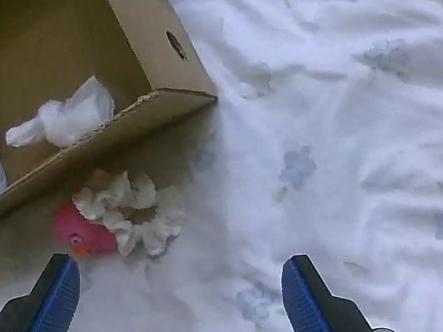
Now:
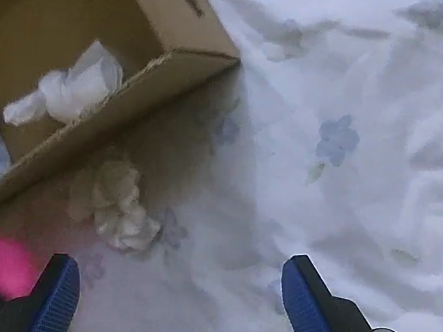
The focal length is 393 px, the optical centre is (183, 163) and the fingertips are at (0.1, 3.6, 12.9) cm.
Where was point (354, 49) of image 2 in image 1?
[315, 90]
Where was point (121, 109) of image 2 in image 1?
[111, 138]
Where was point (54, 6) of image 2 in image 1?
[55, 40]
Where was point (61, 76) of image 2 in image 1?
[59, 105]
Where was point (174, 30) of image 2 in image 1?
[161, 71]
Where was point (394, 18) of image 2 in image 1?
[351, 62]
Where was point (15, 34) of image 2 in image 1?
[18, 63]
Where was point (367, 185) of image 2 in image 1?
[324, 206]
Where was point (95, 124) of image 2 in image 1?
[87, 150]
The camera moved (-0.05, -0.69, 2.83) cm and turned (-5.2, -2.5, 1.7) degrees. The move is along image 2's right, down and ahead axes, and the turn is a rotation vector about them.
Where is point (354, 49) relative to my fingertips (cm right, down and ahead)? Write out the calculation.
Match in image 1: (315, 90)
Lens distortion: too large to triangulate
Estimated depth: about 16.1 cm
Right of the camera: about 7.8 cm
Down from the camera: about -5.2 cm
From the fingertips = (right, down, depth) - fingertips = (7.8, -5.2, 16.1) - (0.1, 3.6, 12.9) = (7.7, -8.8, 3.2) cm
Is that point where the fingertips would close? no
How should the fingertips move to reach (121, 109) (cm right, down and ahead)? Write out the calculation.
Match in image 1: (111, 138)
Lens distortion: small
Corrected for the turn = (111, 138) rotated by (5.2, 2.5, -1.7) degrees = (127, 104)
Parallax in x = 127 - 121 = 6 px, too small to triangulate
Estimated depth: about 15.6 cm
Right of the camera = (x - centre x) * depth / focal length = (121 - 183) * 15.6 / 393 = -2.5 cm
Down from the camera = (y - centre y) * depth / focal length = (109 - 163) * 15.6 / 393 = -2.1 cm
From the fingertips = (right, down, depth) - fingertips = (-2.5, -2.1, 15.6) - (0.1, 3.6, 12.9) = (-2.6, -5.7, 2.7) cm
Is that point where the fingertips would close? no
